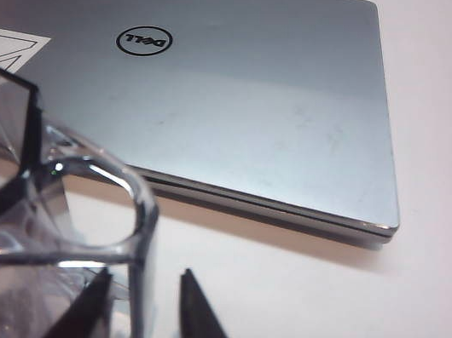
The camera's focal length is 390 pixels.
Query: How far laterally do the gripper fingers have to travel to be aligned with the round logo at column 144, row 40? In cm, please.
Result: For the round logo at column 144, row 40: 2.4cm to the left.
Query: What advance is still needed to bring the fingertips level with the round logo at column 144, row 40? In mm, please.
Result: The round logo at column 144, row 40: 208mm.
